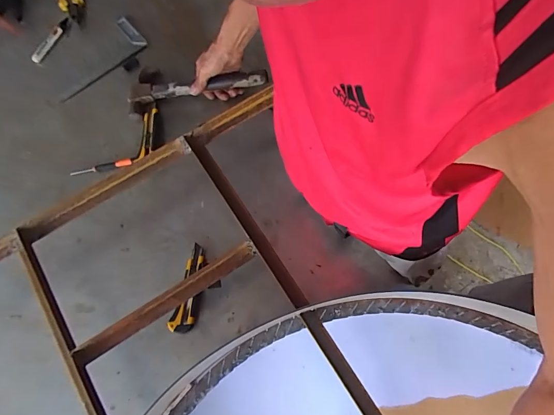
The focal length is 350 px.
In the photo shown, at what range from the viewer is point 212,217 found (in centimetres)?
69.5

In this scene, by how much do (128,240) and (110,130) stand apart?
27.7 cm

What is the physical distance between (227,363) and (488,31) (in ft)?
1.689

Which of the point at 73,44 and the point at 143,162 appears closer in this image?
the point at 143,162

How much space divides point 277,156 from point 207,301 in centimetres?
34.0

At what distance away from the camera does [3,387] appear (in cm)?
64.0

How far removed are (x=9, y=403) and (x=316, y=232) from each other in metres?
0.636

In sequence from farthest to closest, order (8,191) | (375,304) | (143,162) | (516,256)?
(516,256) > (8,191) > (143,162) > (375,304)

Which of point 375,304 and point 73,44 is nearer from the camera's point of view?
point 375,304

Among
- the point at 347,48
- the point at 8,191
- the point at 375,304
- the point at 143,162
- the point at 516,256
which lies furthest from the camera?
the point at 516,256

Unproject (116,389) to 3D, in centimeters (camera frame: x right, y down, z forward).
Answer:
(-27.2, 31.2, 59.5)

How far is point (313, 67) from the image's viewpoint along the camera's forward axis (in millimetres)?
246

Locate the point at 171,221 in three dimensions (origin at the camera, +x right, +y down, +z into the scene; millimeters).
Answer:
(-200, 28, 682)

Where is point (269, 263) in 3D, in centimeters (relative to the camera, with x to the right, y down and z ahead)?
(-1.1, 9.1, 55.5)

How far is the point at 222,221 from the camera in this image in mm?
701

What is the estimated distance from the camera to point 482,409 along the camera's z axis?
552mm

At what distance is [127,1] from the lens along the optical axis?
0.890 meters

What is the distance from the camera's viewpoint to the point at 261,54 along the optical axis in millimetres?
1183

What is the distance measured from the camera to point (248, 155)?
749 millimetres

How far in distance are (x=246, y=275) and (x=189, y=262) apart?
109mm

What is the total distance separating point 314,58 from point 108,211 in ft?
1.974

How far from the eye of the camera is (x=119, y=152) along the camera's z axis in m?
0.789
